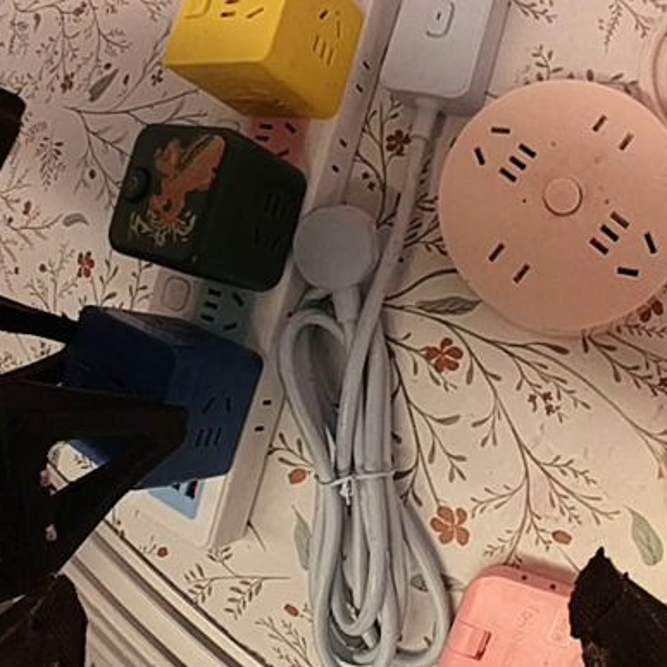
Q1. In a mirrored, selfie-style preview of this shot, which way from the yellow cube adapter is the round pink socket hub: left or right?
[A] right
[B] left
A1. B

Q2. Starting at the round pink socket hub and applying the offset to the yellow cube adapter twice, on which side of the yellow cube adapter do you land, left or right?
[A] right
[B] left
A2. B

